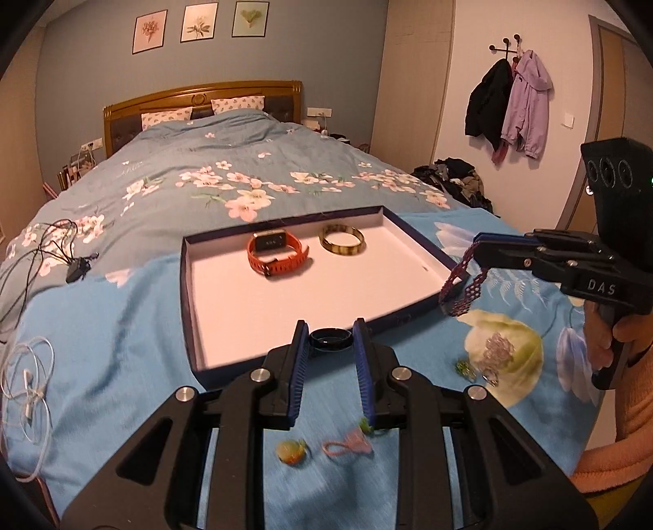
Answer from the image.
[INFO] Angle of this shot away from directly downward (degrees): 52
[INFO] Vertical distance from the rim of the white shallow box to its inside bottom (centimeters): 2.6
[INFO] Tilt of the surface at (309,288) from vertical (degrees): 89
